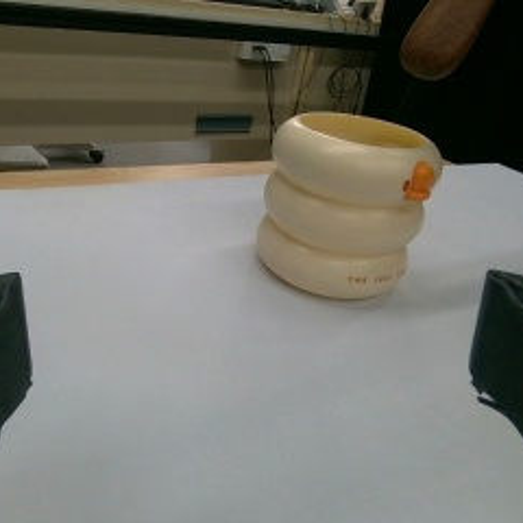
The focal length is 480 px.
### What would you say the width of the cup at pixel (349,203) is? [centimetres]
I'd say 9.6 centimetres.

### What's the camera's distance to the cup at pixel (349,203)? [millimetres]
Somewhere near 270 millimetres.

